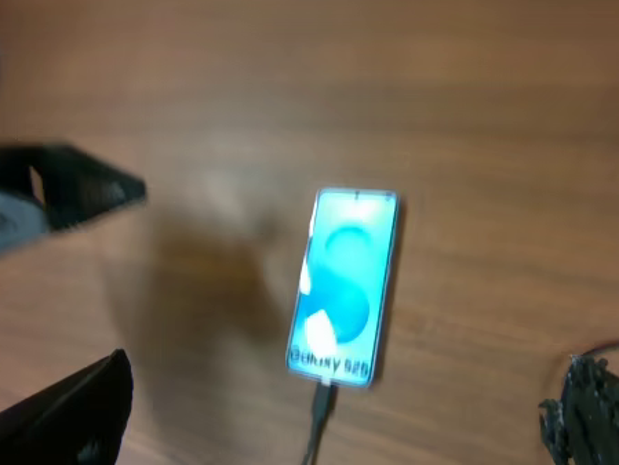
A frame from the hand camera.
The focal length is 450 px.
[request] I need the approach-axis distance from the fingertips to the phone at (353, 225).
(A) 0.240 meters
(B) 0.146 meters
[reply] (A)
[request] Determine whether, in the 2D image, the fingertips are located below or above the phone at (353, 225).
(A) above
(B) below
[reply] (B)
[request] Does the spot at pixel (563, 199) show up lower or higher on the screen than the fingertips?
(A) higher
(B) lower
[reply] (A)
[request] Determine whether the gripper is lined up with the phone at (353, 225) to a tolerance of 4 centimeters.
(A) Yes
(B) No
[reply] (B)
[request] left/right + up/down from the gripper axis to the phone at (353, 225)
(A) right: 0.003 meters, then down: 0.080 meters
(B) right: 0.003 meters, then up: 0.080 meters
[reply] (A)
